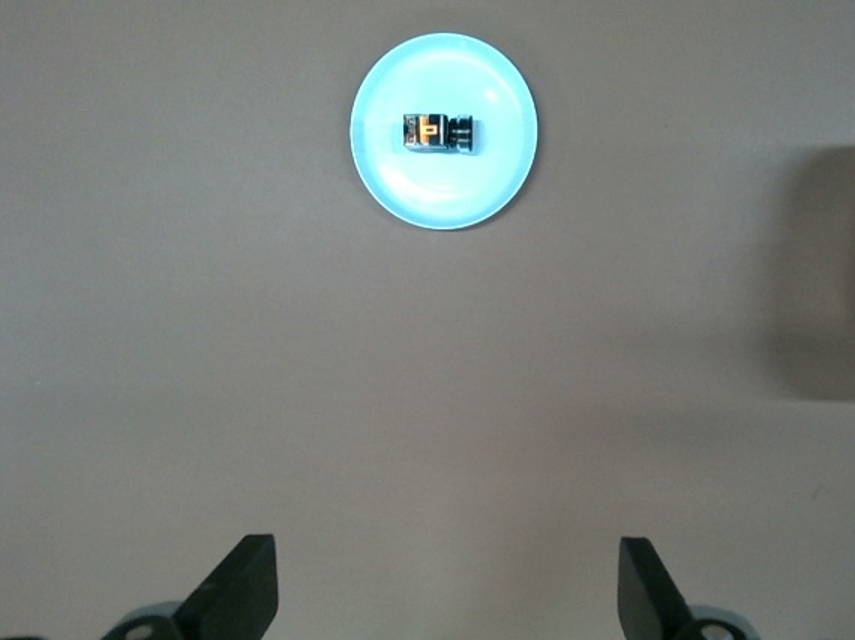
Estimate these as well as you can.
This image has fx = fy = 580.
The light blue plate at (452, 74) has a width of 0.182 m.
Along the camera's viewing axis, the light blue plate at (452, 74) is 0.569 m out.
